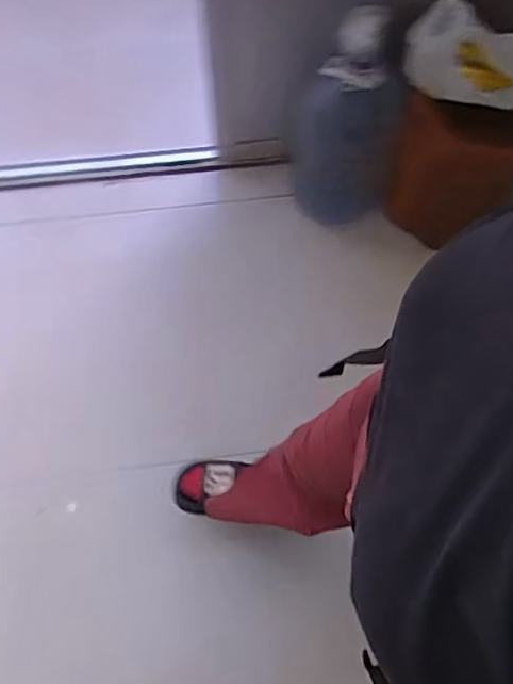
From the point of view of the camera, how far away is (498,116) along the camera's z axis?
1.120 metres

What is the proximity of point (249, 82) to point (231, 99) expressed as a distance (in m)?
0.073

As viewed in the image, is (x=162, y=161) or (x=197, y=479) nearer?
(x=197, y=479)

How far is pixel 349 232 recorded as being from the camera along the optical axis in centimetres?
139.2

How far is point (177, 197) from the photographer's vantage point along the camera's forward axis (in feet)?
4.857

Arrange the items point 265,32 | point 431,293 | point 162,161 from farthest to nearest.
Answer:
1. point 162,161
2. point 265,32
3. point 431,293

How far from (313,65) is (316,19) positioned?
15.3 cm

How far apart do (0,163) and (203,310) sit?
1.974 feet

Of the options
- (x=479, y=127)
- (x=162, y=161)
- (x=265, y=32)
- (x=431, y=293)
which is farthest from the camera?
(x=162, y=161)

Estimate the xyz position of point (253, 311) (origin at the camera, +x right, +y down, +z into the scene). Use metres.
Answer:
(-0.007, -0.077, 1.575)

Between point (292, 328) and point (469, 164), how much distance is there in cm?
59.0

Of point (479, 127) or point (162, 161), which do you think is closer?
point (479, 127)

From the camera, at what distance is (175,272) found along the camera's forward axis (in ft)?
5.131

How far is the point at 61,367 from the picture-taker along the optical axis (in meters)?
1.620

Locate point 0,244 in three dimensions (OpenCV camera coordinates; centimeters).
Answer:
(-60.3, -23.0, 146.6)

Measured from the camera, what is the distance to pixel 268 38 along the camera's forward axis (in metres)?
1.338

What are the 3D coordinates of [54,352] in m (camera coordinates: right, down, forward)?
(-0.518, 0.026, 1.604)

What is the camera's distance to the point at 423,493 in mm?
294

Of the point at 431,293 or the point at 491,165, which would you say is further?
the point at 491,165

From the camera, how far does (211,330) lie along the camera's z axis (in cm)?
162.7

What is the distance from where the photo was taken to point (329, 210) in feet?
4.434

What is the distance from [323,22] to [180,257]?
24.21 inches

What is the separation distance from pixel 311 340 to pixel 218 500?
0.560m
